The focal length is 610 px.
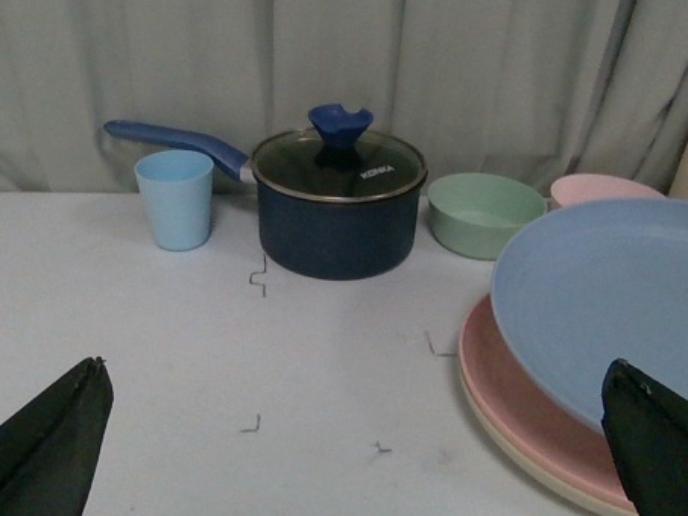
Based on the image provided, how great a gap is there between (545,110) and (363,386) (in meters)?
0.39

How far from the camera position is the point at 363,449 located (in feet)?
1.35

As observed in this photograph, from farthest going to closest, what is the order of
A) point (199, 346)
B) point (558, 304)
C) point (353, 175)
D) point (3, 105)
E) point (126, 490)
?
point (3, 105), point (353, 175), point (199, 346), point (558, 304), point (126, 490)

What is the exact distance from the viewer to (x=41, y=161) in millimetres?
656

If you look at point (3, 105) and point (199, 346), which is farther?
point (3, 105)

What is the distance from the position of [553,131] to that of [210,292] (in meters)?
0.41

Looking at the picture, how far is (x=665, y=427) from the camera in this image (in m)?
0.09

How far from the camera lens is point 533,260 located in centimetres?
45.0

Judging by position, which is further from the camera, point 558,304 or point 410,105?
point 410,105

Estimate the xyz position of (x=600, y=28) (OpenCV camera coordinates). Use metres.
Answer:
(0.247, -0.223, 0.600)

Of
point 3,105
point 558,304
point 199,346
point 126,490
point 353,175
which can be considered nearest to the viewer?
point 126,490

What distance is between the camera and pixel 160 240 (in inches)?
23.53

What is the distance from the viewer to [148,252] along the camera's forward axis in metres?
0.60

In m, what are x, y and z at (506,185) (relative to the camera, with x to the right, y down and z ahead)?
(0.175, -0.079, 0.674)

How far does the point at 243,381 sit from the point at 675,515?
0.39 m

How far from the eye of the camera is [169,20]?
1.853ft

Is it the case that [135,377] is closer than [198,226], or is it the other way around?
[135,377]

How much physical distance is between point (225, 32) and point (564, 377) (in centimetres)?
43.5

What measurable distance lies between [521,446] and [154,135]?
0.46 metres

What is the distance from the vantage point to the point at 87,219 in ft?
2.12

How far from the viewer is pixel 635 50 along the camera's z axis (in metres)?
0.62

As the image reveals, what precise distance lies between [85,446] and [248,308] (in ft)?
1.46

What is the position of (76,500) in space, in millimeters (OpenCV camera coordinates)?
(-39, 36, 87)
